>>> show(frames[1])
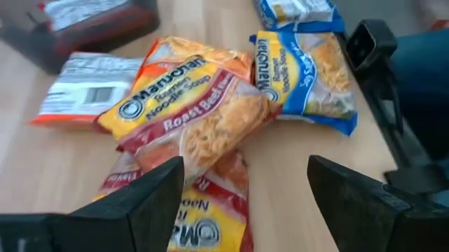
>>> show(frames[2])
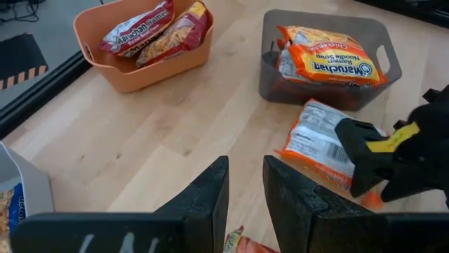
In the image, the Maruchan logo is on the right.
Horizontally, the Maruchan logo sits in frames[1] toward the left.
